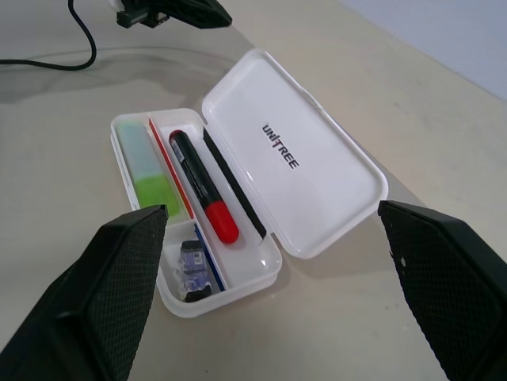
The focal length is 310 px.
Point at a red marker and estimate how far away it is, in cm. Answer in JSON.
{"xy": [211, 202], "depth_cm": 24.7}
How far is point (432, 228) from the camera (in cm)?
7.3
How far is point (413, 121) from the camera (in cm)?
41.6
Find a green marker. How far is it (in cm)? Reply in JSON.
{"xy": [154, 188], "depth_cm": 24.7}
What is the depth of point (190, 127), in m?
0.327
